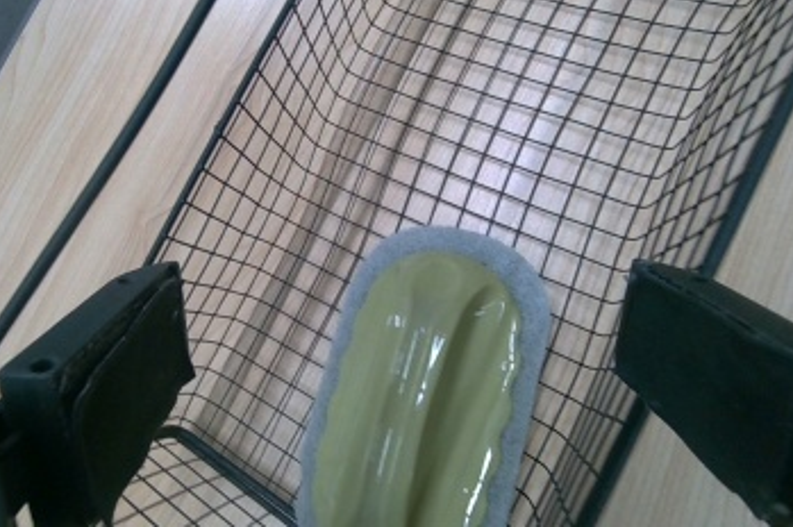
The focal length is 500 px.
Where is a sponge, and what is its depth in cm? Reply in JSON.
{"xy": [416, 435], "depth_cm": 15.6}
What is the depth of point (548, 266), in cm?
20.1
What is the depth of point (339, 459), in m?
0.16
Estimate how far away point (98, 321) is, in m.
0.07
